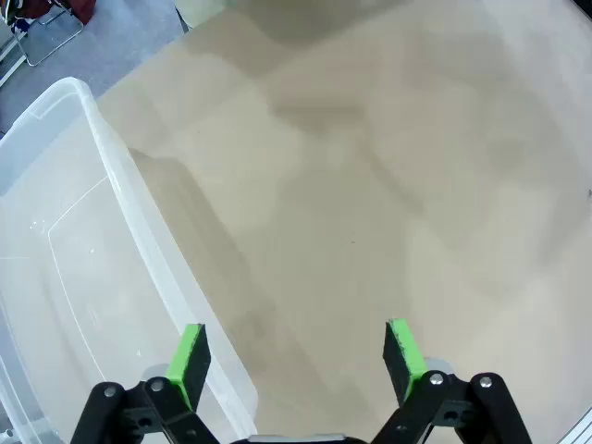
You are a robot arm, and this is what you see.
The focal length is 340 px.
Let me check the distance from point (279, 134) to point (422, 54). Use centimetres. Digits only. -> 16.7
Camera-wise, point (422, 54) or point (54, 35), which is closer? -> point (422, 54)
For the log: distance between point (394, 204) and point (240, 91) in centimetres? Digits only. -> 17.8
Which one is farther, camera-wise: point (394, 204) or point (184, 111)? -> point (184, 111)
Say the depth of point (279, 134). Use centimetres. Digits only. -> 28.6
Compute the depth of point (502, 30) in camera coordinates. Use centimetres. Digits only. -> 28.4
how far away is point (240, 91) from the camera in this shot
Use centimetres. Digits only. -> 30.0
